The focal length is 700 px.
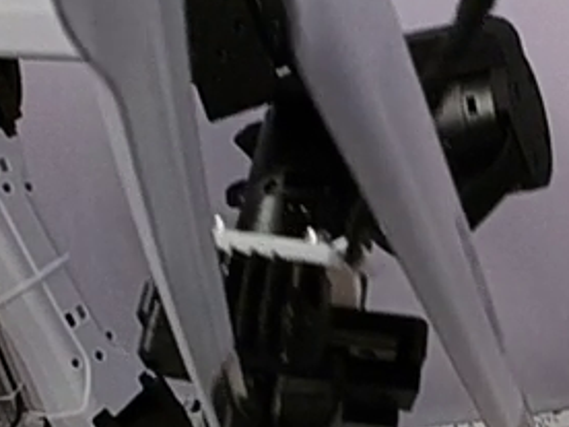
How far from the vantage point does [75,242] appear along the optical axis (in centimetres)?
68.3

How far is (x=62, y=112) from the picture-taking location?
638mm

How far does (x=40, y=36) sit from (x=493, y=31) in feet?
0.710

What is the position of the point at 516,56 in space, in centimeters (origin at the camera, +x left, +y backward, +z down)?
(-8.5, -24.6, -5.9)

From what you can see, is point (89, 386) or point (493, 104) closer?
point (493, 104)

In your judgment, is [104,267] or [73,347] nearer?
[73,347]

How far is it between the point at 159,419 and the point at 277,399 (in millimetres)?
271

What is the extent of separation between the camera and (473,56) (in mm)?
242

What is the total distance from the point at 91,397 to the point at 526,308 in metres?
0.398

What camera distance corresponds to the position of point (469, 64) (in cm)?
24.2

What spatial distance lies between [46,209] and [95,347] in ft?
0.914

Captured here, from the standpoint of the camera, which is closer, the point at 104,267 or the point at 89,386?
the point at 89,386

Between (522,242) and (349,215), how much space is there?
0.377 meters

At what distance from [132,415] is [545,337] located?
1.283ft

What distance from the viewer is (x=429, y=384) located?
64.7cm

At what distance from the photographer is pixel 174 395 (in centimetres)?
48.6

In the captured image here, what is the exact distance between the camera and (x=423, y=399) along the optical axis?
0.653 metres

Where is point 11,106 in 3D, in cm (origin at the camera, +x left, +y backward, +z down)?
(17.7, -42.9, -6.8)

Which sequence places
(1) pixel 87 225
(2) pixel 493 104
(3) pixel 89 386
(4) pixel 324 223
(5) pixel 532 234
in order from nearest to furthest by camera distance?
1. (2) pixel 493 104
2. (4) pixel 324 223
3. (3) pixel 89 386
4. (5) pixel 532 234
5. (1) pixel 87 225

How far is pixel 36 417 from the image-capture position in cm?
72.7

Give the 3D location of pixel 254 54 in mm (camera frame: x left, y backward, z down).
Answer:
(12, -261, -59)

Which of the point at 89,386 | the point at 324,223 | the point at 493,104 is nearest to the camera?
the point at 493,104

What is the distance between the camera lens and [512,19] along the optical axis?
1.752 feet
